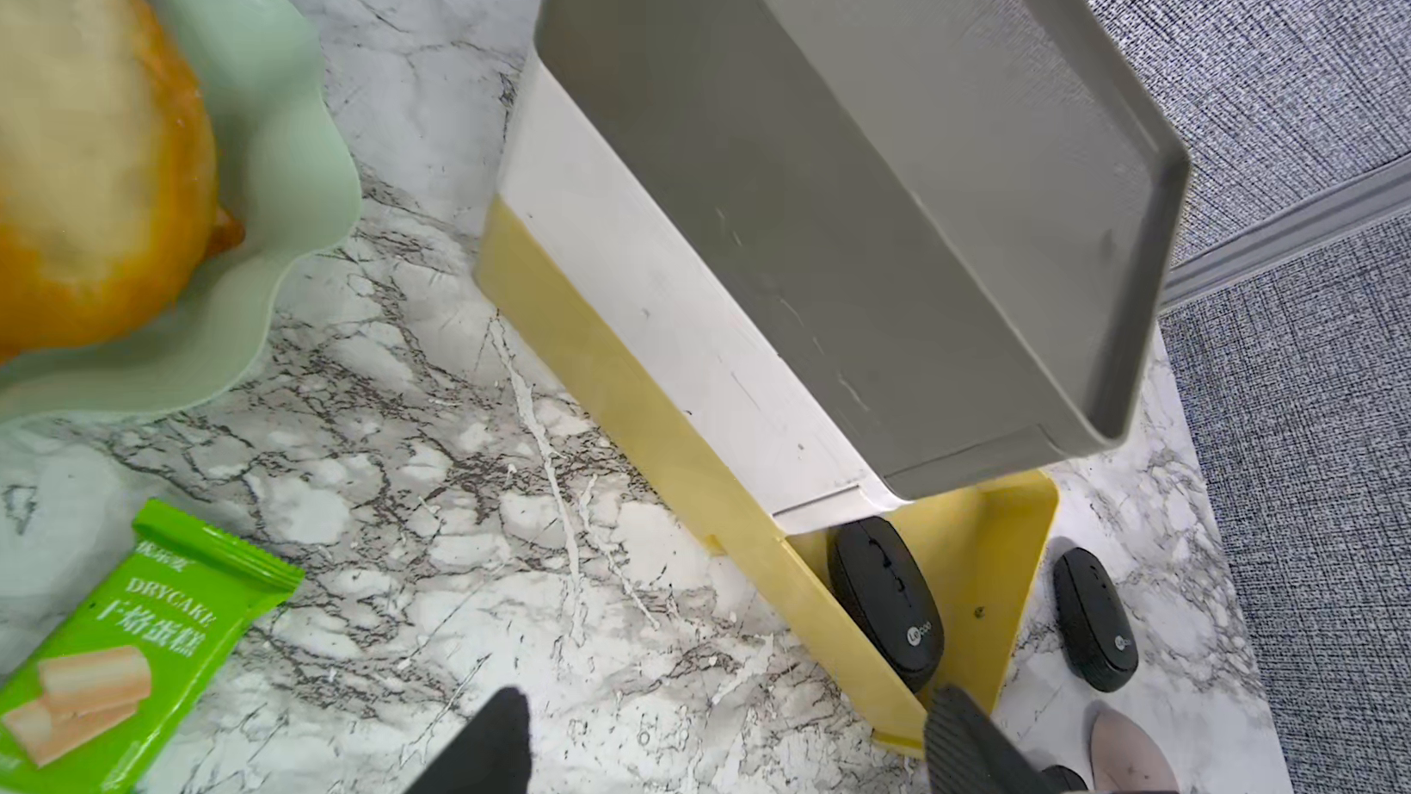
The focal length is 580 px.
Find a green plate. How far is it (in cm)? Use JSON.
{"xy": [291, 191], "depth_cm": 22.8}
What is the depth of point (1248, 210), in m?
0.656
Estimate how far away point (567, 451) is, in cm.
29.4
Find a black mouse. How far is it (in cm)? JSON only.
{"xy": [1099, 643], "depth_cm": 41.6}
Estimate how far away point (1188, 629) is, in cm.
52.9
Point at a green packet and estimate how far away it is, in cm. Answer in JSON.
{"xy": [78, 722], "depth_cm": 17.7}
